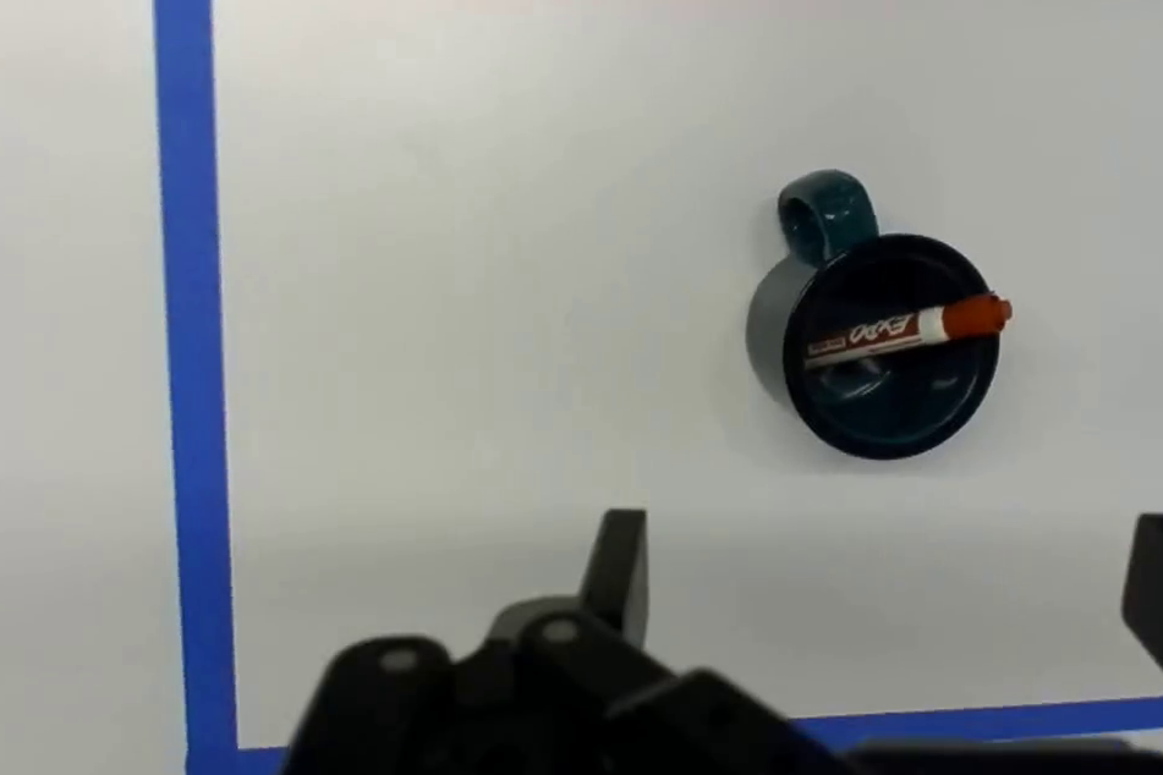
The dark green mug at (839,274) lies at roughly 39.0 cm from the camera.
